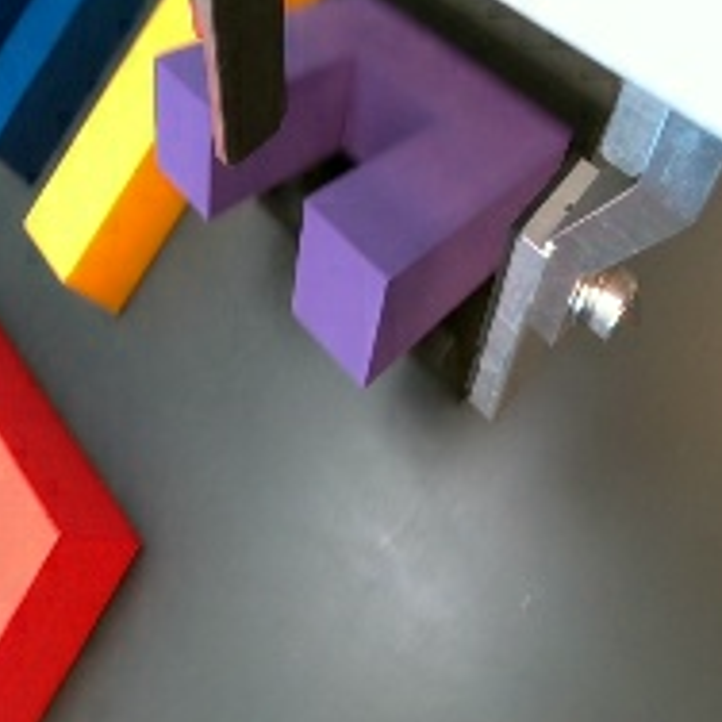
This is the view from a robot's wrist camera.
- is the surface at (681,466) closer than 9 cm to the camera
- No.
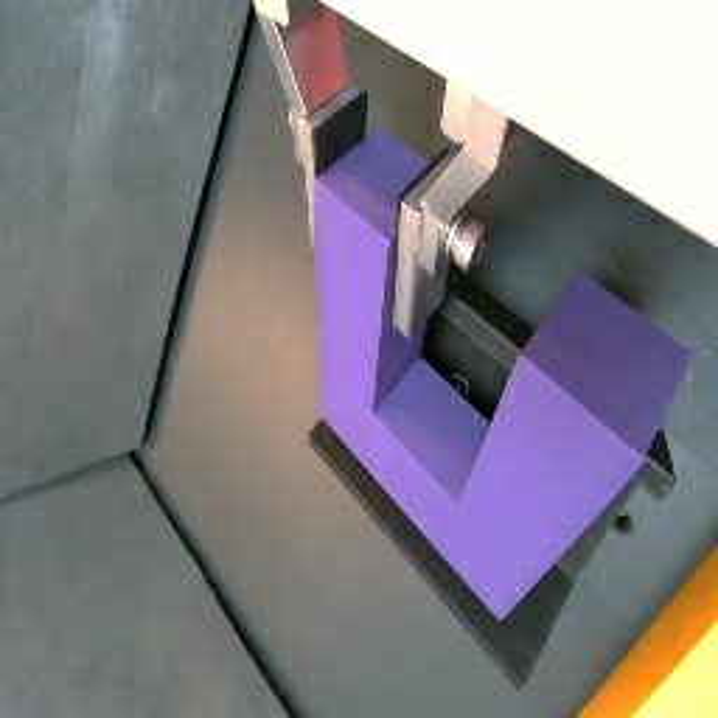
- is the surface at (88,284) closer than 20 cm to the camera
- No.
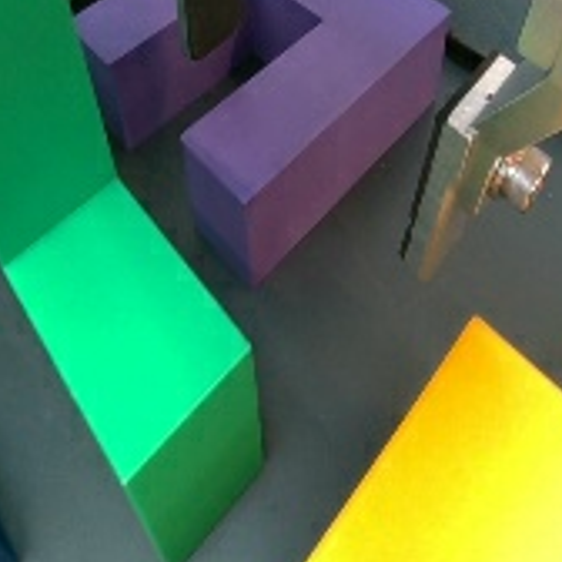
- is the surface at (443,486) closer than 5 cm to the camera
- No.
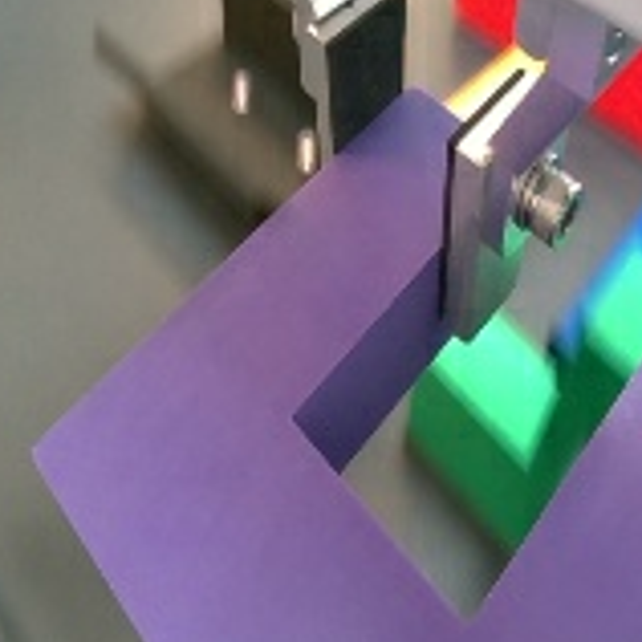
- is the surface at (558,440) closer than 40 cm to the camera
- Yes.
